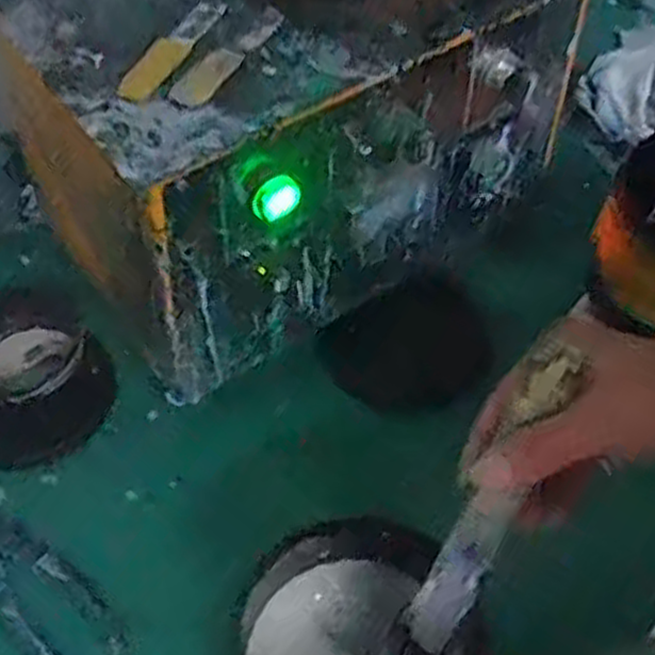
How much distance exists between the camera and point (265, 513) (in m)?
0.56

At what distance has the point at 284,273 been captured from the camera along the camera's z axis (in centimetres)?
54.9

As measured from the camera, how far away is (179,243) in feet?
1.57

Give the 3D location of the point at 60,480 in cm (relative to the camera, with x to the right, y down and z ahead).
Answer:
(-18.2, 10.5, 57.3)

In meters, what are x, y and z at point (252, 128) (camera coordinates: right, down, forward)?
(-0.040, -0.107, 0.454)

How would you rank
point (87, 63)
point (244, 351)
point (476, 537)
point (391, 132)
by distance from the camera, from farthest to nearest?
point (244, 351)
point (391, 132)
point (87, 63)
point (476, 537)

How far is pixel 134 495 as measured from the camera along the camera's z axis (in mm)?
569

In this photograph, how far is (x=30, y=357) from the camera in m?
0.62

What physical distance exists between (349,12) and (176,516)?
0.33m

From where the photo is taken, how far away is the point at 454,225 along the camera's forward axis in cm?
64.0

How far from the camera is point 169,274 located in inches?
19.29

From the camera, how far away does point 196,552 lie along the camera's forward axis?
0.54m

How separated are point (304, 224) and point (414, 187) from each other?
0.279 feet

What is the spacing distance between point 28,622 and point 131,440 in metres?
0.14

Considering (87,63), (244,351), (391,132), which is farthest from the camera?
(244,351)

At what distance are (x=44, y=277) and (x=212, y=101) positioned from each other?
0.869ft

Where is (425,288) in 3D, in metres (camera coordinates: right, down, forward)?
(0.079, -0.032, 0.690)

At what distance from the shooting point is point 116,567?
53.0 cm

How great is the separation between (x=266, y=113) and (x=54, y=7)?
15.9 cm

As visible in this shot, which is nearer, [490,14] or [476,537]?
[476,537]

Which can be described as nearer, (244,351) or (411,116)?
(411,116)

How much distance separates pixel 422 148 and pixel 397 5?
0.310ft

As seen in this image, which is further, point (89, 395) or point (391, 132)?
point (89, 395)
